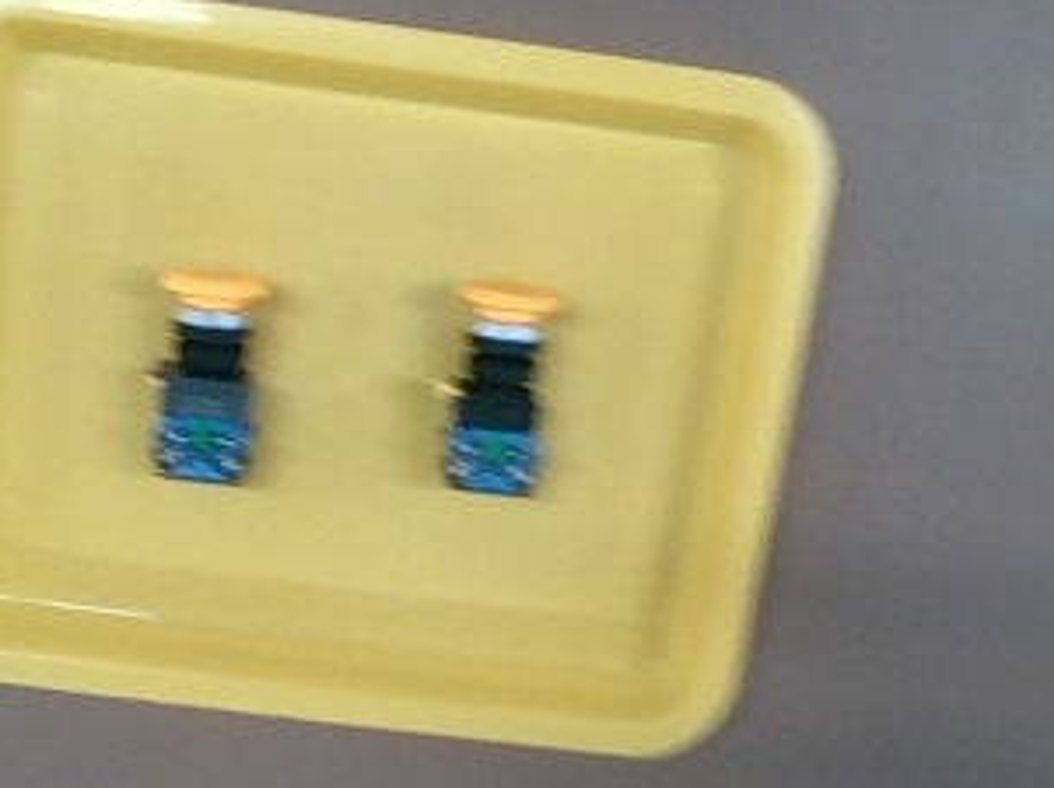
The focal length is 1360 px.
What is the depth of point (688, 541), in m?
0.546
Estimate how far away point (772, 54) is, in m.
0.509
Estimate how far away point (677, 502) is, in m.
0.545
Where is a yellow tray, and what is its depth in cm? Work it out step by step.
Location: (113, 141)
Opposite edges: (296, 716), (386, 28)
Apparent size = sqrt((386 - 296)^2 + (716 - 28)^2) = 694 px
Physical size: about 26.3 cm
Distance from the camera = focal length * physical size / apparent size = 1360 * 26.3 / 694 = 51.5 cm
